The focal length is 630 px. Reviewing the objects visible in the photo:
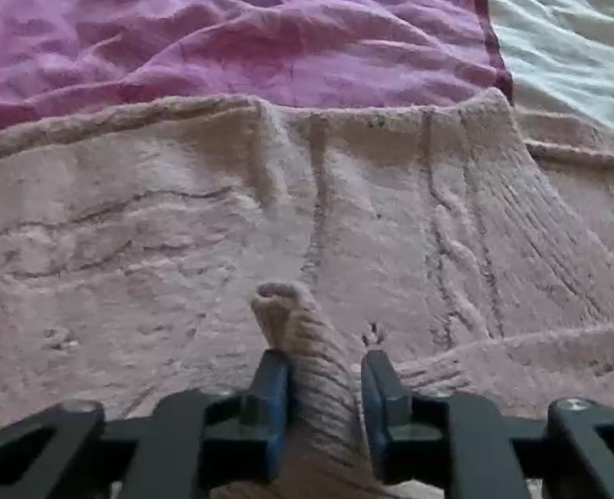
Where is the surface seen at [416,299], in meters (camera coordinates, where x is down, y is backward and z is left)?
(0.017, -0.214, -0.037)

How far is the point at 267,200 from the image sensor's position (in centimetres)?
23.1

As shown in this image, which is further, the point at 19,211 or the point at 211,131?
the point at 211,131

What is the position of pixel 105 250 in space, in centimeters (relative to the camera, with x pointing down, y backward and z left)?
(0.1, -20.0, 6.6)

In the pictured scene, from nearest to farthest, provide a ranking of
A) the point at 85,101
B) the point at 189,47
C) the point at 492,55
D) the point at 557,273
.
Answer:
the point at 557,273
the point at 85,101
the point at 189,47
the point at 492,55

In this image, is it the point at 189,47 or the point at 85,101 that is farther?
the point at 189,47

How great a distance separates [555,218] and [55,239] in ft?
0.63

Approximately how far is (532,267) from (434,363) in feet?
0.21

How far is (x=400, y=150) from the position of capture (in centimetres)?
26.7

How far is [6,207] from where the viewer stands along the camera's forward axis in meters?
0.20

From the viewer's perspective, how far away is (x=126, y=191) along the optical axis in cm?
21.8

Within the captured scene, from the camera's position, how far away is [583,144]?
28.9 cm

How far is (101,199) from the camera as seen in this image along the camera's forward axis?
21.4 centimetres

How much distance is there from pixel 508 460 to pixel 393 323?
12.5 centimetres

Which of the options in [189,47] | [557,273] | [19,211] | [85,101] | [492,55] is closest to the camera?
[19,211]

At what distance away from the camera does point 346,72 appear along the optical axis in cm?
31.5

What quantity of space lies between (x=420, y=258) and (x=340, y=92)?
0.369ft

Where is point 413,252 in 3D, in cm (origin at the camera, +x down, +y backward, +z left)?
(0.1, -22.9, -3.9)

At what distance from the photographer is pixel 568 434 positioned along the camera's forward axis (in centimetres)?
8.2

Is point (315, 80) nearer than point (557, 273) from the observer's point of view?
No

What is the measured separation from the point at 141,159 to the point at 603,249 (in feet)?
0.61

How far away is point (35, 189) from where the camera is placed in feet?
0.69

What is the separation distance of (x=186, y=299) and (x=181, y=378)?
0.096ft
